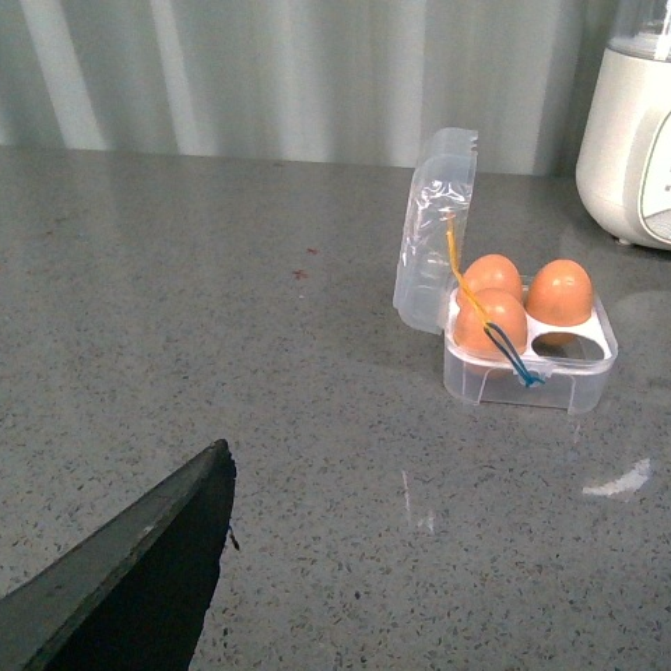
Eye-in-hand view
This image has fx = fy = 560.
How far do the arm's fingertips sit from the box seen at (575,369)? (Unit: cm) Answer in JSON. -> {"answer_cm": 22.7}
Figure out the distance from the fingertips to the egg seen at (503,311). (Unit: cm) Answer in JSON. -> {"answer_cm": 22.0}
